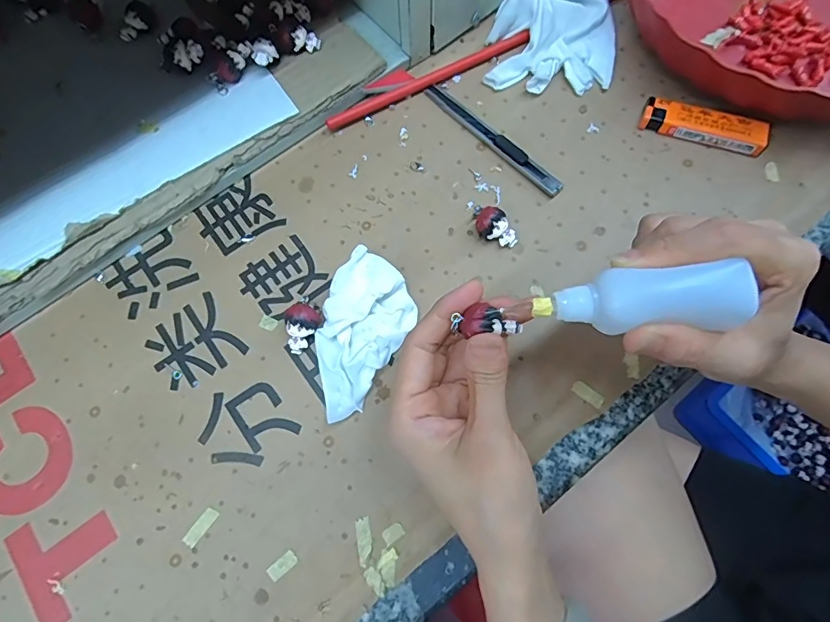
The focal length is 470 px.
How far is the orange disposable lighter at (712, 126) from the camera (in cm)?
32.4
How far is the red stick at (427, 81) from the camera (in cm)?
34.7
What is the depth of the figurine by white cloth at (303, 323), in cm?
28.5
